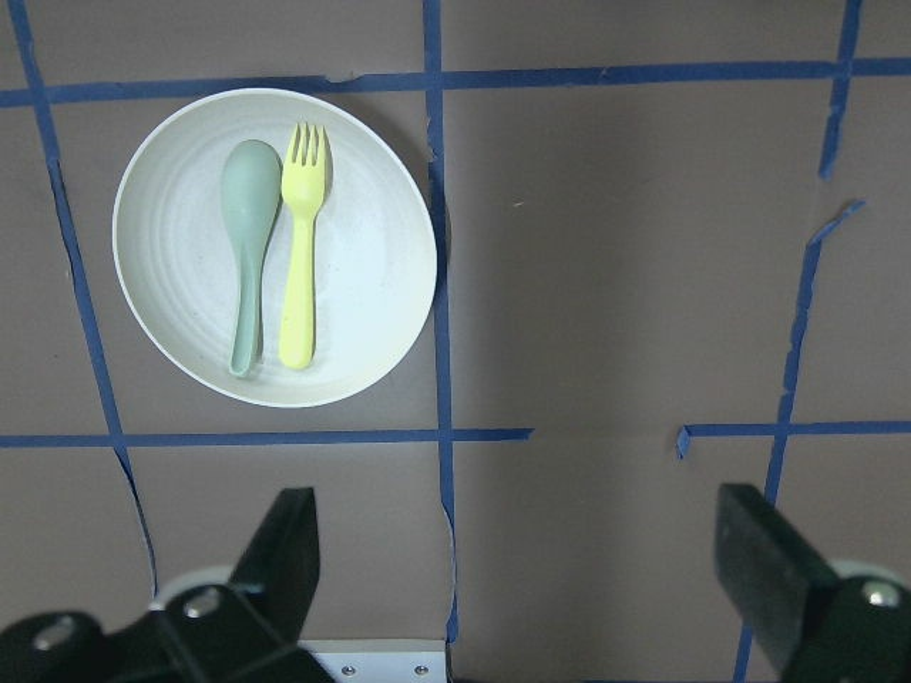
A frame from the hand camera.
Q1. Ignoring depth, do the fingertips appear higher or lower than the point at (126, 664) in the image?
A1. Higher.

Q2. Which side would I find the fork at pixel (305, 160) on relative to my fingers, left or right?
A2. left

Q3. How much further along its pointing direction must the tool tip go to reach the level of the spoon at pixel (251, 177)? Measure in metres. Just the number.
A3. 0.263

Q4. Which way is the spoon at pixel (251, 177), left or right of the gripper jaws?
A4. left

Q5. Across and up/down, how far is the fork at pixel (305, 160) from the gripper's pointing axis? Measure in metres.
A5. left 0.115 / up 0.094

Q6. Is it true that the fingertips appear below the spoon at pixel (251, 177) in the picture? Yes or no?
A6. Yes.

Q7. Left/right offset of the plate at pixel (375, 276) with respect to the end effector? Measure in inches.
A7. left 3.1

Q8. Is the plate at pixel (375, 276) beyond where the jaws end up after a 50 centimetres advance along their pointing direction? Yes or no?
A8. No.

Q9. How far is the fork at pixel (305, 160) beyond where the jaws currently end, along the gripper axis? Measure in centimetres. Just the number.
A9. 26.3

